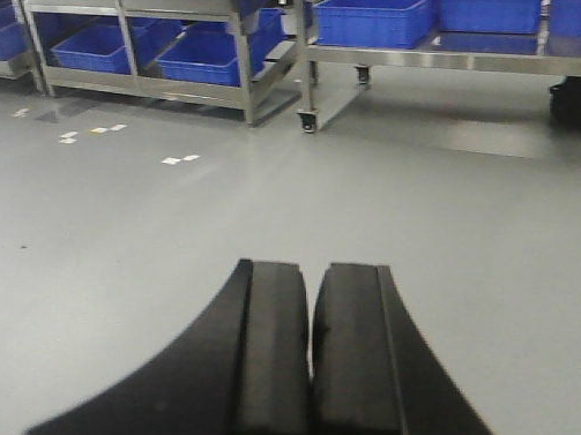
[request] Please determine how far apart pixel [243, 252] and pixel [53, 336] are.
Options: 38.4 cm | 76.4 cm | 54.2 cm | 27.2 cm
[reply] 54.2 cm
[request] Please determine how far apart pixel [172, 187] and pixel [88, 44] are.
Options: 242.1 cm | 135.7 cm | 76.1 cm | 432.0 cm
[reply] 135.7 cm
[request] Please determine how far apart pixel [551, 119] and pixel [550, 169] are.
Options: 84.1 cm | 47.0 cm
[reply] 47.0 cm
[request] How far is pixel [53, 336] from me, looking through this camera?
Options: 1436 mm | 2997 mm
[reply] 1436 mm
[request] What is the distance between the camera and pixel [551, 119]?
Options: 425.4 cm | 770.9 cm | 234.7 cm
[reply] 234.7 cm
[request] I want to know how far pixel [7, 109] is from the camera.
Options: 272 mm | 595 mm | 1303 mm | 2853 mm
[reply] 2853 mm
